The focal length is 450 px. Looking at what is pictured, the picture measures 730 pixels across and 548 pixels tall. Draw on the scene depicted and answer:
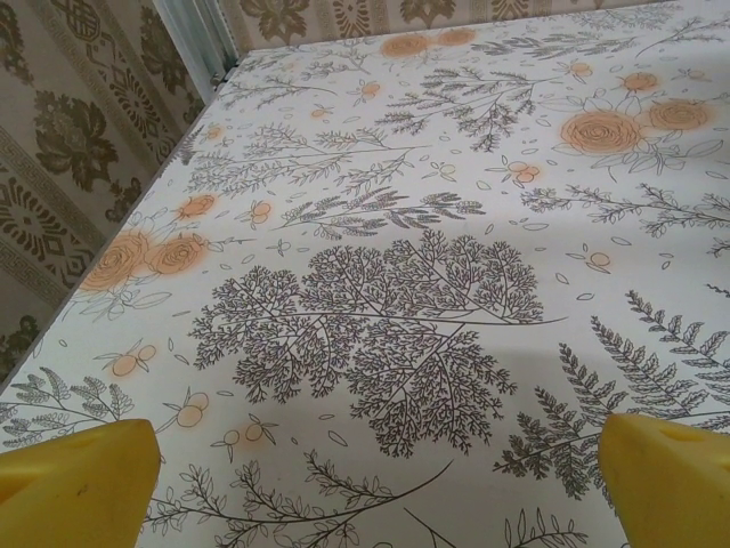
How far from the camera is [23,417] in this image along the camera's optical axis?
19.5cm

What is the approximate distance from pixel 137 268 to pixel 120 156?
169 mm

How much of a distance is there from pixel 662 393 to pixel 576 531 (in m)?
0.056

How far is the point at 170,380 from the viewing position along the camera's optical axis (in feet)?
0.629

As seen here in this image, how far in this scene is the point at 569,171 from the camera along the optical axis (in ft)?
0.743

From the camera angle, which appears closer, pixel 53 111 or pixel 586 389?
pixel 586 389

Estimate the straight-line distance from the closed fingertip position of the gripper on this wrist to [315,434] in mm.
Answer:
78

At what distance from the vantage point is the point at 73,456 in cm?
7.4

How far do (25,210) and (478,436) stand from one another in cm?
31.4

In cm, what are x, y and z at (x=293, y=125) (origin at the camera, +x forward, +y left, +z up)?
(30.8, 5.2, 10.4)

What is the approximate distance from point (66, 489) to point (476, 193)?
0.673 ft

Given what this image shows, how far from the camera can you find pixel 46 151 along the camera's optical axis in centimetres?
30.2

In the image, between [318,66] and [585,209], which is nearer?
[585,209]

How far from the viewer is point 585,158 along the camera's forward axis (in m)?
0.231

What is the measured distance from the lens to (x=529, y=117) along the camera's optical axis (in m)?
0.263

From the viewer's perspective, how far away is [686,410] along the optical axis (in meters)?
0.145

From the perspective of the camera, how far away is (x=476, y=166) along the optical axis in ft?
0.798

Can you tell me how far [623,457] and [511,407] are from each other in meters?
0.073

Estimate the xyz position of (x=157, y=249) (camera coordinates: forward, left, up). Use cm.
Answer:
(25.1, 12.0, 1.4)

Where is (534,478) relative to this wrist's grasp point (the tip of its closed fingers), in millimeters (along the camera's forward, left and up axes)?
(47, -51, -31)

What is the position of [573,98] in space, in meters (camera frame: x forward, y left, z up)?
(0.266, -0.123, 0.106)

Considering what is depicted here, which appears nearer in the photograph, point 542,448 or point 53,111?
point 542,448

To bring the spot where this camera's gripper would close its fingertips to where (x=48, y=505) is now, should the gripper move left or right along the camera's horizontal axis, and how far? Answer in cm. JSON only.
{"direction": "left", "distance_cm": 4.9}

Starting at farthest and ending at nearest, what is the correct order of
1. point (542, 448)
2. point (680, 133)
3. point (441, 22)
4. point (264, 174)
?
1. point (441, 22)
2. point (264, 174)
3. point (680, 133)
4. point (542, 448)

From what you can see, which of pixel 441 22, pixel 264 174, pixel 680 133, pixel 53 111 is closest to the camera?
pixel 680 133

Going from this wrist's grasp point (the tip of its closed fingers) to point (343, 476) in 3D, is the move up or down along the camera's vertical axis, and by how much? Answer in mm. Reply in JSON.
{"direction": "down", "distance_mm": 35}

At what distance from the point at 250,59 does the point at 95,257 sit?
21.5 cm
